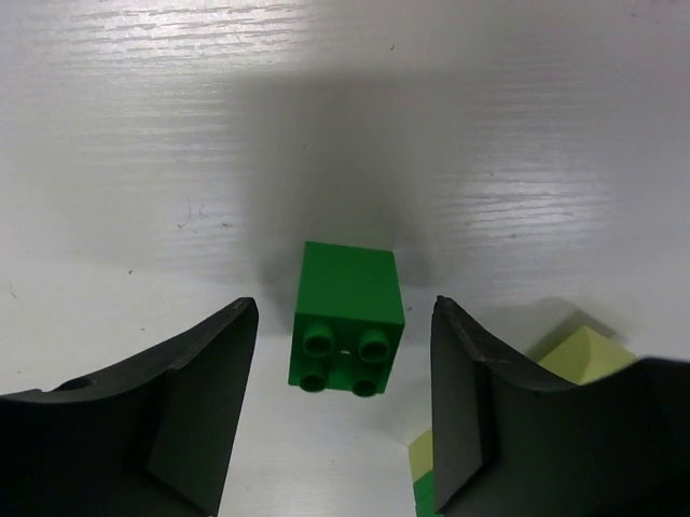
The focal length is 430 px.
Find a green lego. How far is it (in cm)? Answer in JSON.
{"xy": [350, 315], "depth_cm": 12.2}
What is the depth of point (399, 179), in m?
0.136
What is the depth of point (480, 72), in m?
0.118
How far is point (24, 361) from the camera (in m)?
0.182
